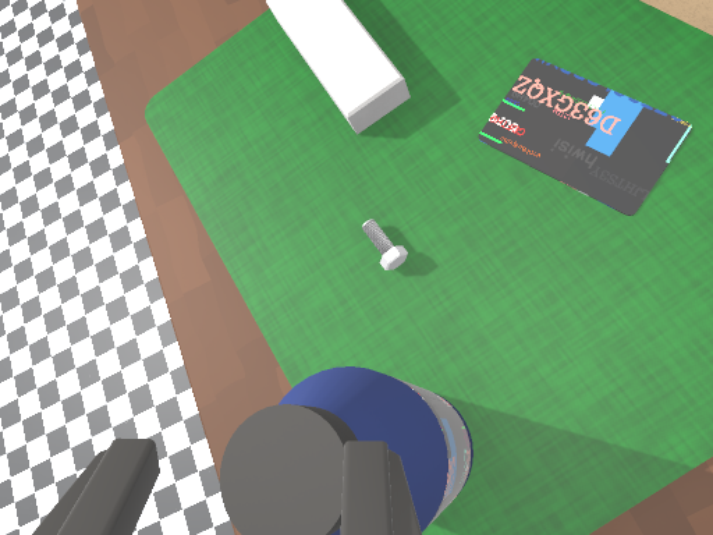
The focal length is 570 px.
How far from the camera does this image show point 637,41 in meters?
0.289

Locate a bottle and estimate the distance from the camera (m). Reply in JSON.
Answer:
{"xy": [307, 452], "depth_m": 0.122}

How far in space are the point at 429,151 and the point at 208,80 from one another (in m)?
0.154

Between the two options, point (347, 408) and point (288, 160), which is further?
point (288, 160)

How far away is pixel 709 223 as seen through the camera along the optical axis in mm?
257

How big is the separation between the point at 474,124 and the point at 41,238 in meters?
1.215

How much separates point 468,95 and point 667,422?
0.609ft

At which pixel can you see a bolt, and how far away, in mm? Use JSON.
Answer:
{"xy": [385, 245], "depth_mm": 286}

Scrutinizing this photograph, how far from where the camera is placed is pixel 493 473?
10.02 inches

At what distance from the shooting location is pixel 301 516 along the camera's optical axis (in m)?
0.119

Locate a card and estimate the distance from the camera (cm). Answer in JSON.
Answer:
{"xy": [585, 135], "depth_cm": 28.2}

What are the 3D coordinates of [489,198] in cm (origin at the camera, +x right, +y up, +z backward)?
(6.7, 3.5, -28.8)

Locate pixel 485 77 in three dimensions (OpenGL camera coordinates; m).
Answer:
(0.069, 0.102, -0.306)

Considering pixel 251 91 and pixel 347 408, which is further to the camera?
pixel 251 91

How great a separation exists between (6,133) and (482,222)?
144.3cm

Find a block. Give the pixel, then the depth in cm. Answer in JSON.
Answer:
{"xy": [343, 59], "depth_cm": 30.9}

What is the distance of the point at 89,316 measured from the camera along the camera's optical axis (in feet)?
3.814

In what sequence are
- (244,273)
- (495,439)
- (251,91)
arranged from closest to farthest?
(495,439) < (244,273) < (251,91)

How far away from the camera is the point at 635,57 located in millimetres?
286

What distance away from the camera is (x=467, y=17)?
319 millimetres

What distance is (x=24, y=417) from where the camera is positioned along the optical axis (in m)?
1.143
